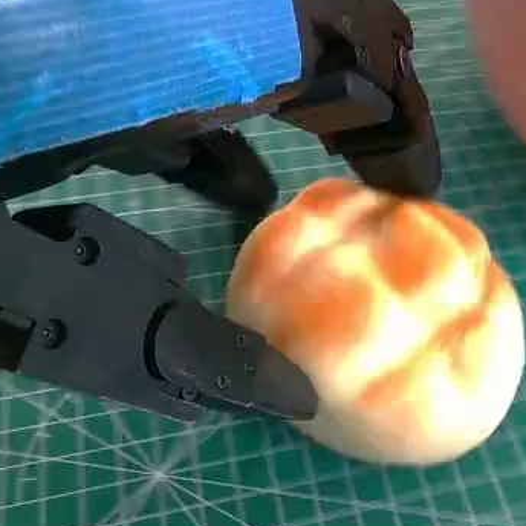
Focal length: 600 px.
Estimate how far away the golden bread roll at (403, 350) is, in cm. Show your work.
Actual size ≈ 7.8 cm
Opposite edges: (303, 190), (466, 450)
Apparent size = √((466 − 303)² + (450 − 190)²) = 307 px
Distance from the camera = focal length × actual size / apparent size = 600 × 7.8 / 307 = 15.2 cm
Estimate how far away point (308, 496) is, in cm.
16.3
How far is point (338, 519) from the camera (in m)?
0.16
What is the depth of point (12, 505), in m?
0.15
